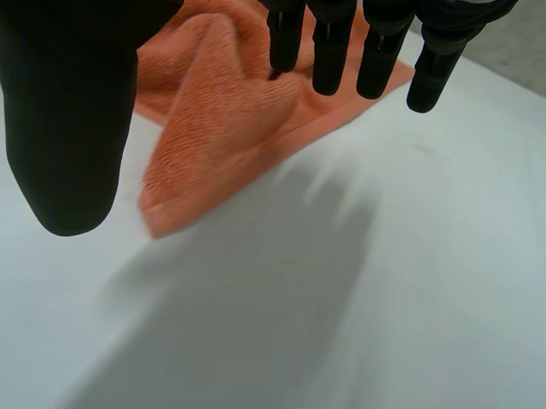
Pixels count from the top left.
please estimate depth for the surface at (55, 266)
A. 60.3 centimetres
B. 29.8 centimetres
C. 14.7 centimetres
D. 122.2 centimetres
C.
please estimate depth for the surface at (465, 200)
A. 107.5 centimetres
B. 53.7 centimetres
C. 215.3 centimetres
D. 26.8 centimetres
D.
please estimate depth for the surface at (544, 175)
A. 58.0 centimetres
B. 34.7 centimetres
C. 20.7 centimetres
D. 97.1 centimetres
B.
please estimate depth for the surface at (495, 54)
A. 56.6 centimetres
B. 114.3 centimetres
A.
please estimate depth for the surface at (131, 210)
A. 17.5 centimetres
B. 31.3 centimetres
A.
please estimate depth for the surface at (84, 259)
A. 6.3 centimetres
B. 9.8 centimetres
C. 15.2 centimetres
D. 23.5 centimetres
C.
